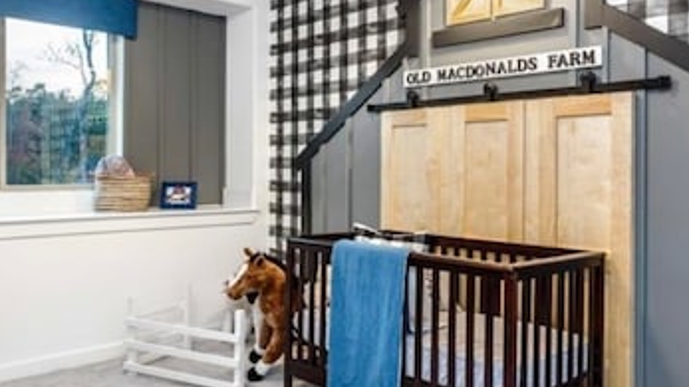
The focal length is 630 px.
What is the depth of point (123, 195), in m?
3.920
